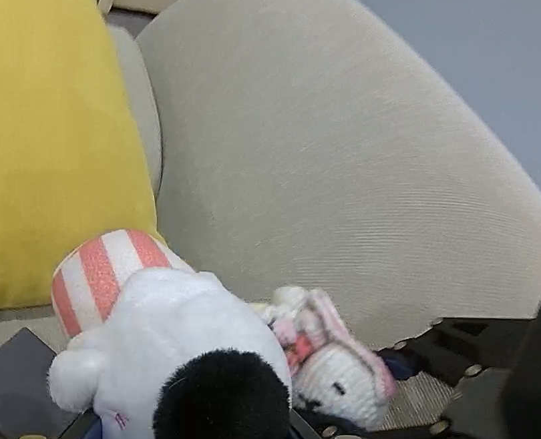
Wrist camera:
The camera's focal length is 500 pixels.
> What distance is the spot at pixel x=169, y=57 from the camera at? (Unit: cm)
50.7 centimeters
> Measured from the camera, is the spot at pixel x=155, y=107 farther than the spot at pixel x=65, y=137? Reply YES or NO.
YES
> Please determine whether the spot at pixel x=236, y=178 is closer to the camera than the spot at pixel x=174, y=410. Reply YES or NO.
NO
